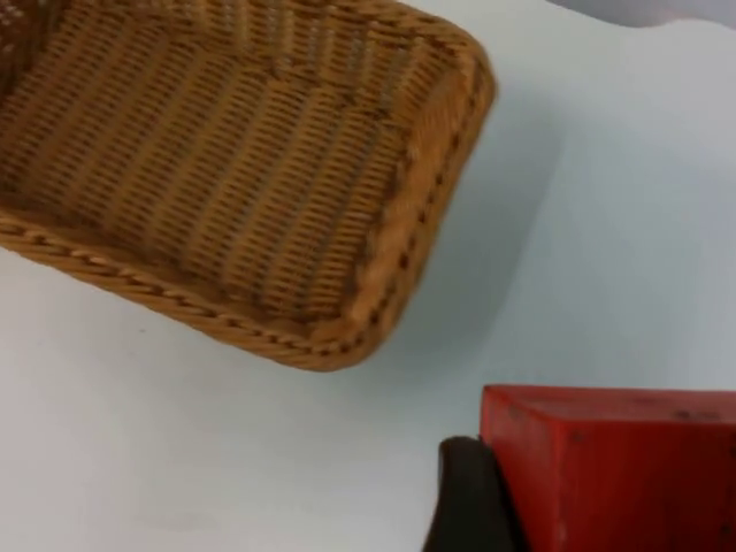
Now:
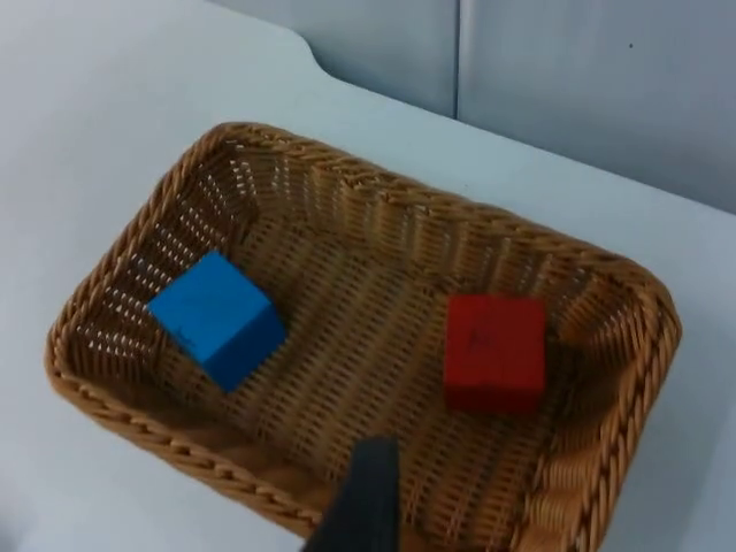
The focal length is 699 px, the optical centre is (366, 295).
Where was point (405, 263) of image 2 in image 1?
[234, 47]
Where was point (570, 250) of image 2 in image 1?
[394, 13]
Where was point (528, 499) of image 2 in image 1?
[359, 268]
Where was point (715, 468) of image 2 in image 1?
[532, 234]
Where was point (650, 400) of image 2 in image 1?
[466, 153]
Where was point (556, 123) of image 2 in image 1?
out of view
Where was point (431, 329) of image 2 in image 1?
[264, 114]
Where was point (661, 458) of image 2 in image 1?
[484, 227]
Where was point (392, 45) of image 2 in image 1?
out of view
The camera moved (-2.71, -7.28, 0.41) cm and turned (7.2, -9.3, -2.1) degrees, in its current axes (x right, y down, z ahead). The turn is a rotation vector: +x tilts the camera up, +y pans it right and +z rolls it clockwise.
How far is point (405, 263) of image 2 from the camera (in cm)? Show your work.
Match in image 1: (234, 47)
Lens distortion: small
Without the rotation = (234, 47) rotated by (-7.2, 9.3, 2.1) degrees = (359, 143)
Shift in y = 143 - 263 = -120 px
Pixels from centre = 143 - 295 = -152 px
Depth = (focal length × move down - pixels from centre × move ahead) / shift = (699 × (-7.28) - (-152) × 0.41) / (-120) = (-5088.72 - (-62.32)) / (-120) = -5026.4 / (-120) = 41.9 cm
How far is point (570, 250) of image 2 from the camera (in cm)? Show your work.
Match in image 1: (394, 13)
Lens distortion: small
Without the rotation = (394, 13) rotated by (-7.2, 9.3, 2.1) degrees = (515, 109)
Shift in y = 109 - 250 = -141 px
Pixels from centre = 109 - 295 = -186 px
Depth = (focal length × move down - pixels from centre × move ahead) / shift = (699 × (-7.28) - (-186) × 0.41) / (-141) = (-5088.72 - (-76.26)) / (-141) = -5012.46 / (-141) = 35.5 cm
